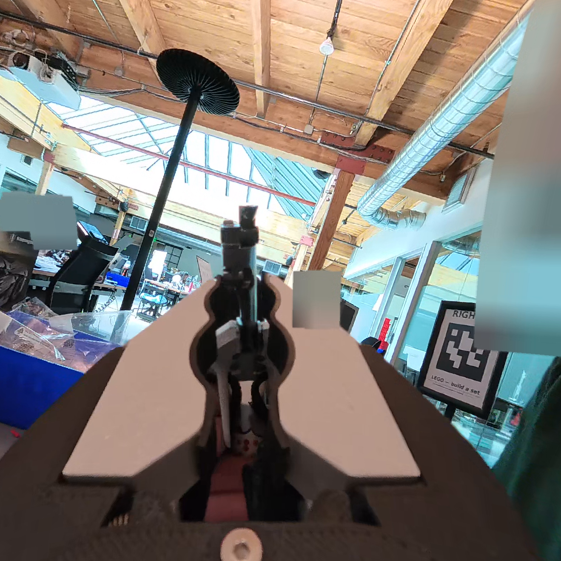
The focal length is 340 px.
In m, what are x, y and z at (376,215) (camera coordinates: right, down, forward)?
(1.239, -0.815, 4.879)

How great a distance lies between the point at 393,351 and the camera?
4.31 meters

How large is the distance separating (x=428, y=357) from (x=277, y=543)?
48.42 inches

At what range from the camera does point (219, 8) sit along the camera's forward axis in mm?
3371

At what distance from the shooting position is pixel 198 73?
1588mm

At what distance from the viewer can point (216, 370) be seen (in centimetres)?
17.2

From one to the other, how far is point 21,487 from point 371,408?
2.77 inches

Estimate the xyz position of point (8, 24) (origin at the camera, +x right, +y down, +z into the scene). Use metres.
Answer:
(-3.475, -3.207, 4.345)

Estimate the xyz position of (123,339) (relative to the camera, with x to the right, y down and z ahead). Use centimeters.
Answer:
(-29.4, 11.2, 59.8)

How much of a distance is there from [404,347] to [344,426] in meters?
4.69

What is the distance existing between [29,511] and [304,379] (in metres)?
0.06

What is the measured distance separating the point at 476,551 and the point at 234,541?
3.7 centimetres

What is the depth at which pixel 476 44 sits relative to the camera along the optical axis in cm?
302.4

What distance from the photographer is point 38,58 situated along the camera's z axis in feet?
12.96

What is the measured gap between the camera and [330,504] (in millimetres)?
55

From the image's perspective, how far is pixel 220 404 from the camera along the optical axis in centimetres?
17.8

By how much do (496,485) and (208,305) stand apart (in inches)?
3.30

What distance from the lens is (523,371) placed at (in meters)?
3.84
